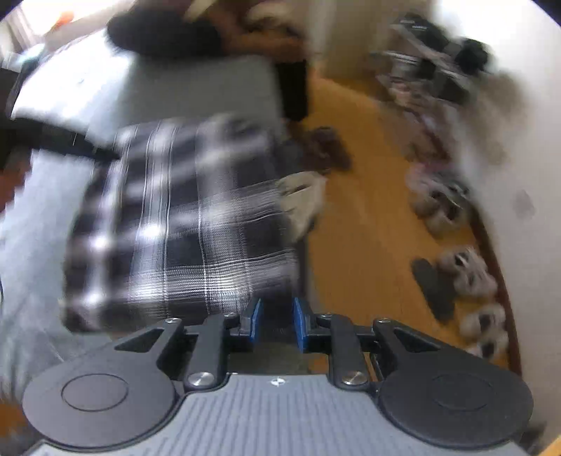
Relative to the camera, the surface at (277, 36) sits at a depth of 0.585 metres.
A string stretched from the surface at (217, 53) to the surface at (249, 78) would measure 0.154 metres.
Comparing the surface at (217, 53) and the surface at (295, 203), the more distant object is the surface at (217, 53).
